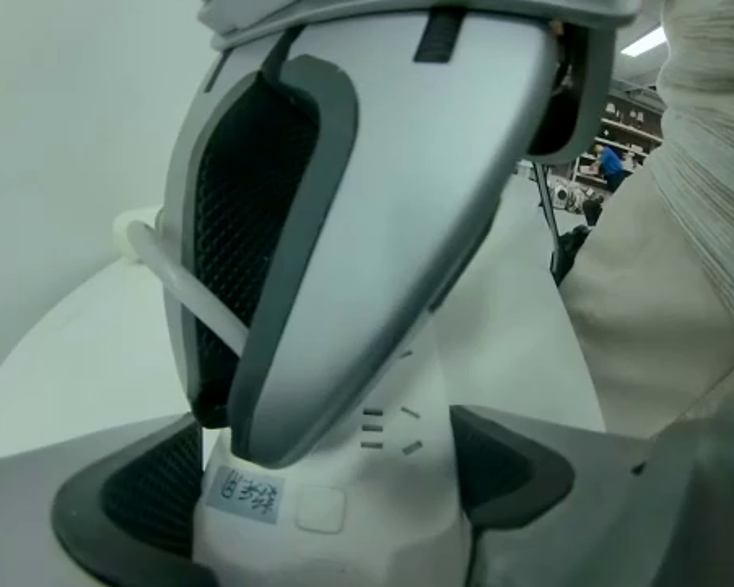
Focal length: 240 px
Depth to the surface at x=345, y=77, please. [metres]
0.045 meters.
The surface at x=266, y=130 and the surface at x=135, y=205: which one is nearer to the camera?
The surface at x=266, y=130.
Can you tell how far the surface at x=223, y=480 is from the camera, in metres?
0.055 meters.
Estimate the camera's range to the surface at x=218, y=286. [metres]
0.081 meters.
With the surface at x=212, y=86 as zero, what's the depth of the surface at x=550, y=391, in metres?
0.058 meters.
